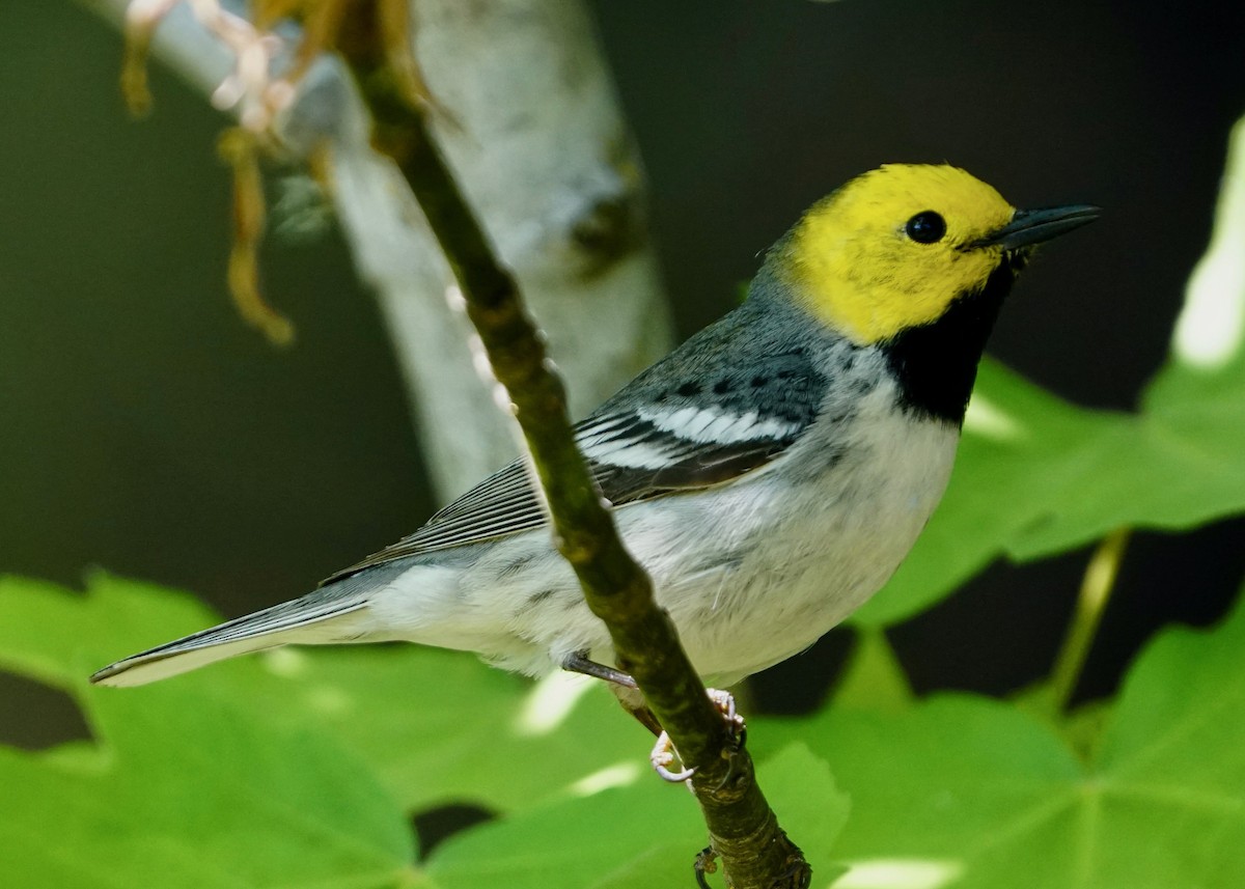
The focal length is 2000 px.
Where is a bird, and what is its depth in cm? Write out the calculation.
Pixel: (718, 462)
Edge pixels: (91, 678), (1091, 216)
Span in pixels = √((1091 - 91)² + (678 - 216)²) = 1102 px
Physical span ≈ 12.3 cm
Depth = focal length × physical span / span in pixels = 2000 × 12.3 / 1102 = 22.3 cm
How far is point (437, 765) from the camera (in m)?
0.248
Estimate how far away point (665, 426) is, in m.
0.229
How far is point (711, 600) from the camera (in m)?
0.212
